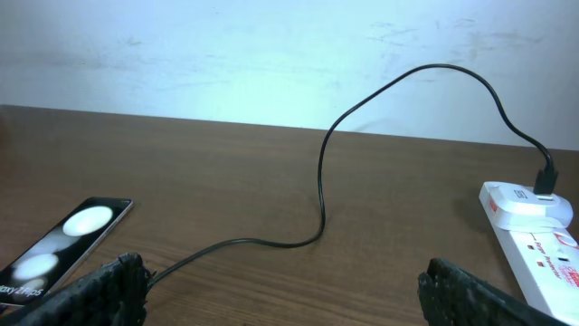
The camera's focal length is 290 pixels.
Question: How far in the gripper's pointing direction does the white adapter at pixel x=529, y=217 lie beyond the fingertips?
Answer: Approximately 18.1 cm.

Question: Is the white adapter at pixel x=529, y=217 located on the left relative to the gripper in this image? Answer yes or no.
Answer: No.

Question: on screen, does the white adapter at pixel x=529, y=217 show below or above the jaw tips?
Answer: Above.

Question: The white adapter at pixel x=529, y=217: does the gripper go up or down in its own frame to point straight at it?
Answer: Down.

